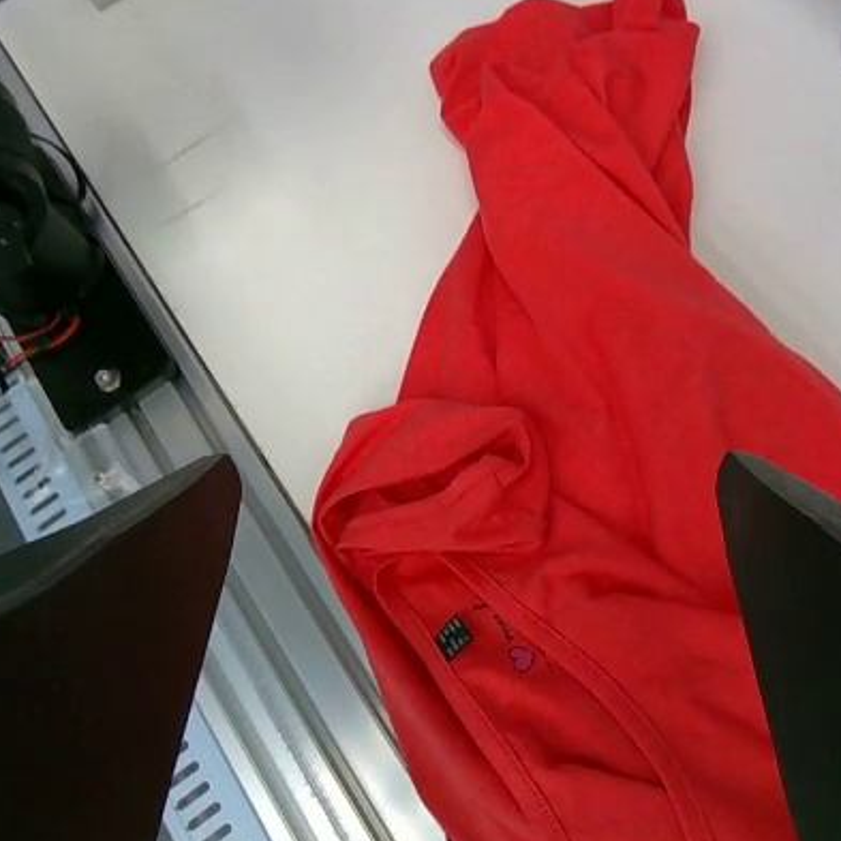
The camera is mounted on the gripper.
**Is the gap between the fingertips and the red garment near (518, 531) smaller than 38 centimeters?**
Yes.

